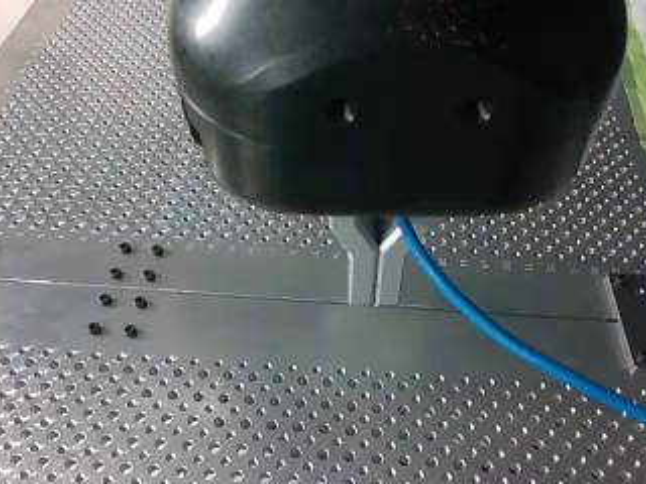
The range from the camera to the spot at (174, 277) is fifty-six centimetres.
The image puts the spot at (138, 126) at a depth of seventy centimetres.
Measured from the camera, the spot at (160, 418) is forty-six centimetres away.
